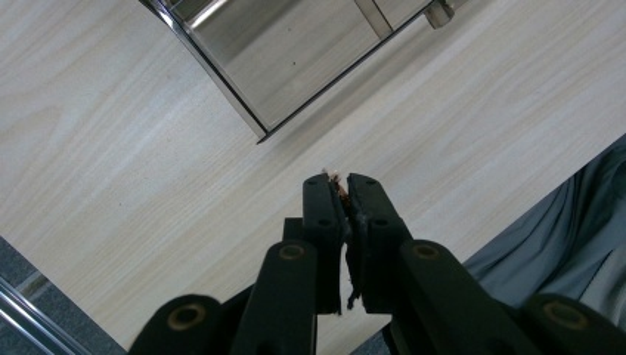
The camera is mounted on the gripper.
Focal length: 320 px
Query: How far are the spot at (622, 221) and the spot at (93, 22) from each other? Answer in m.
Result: Straight line: 0.378 m.
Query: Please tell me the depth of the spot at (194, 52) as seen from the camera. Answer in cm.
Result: The depth is 13.0 cm.
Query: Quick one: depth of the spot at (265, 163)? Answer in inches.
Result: Maybe 7.6 in.
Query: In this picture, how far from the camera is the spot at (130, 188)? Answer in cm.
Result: Depth: 19.0 cm.
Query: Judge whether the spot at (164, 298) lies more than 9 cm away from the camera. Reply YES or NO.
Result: YES
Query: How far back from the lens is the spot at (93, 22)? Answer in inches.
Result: Depth: 7.0 in.
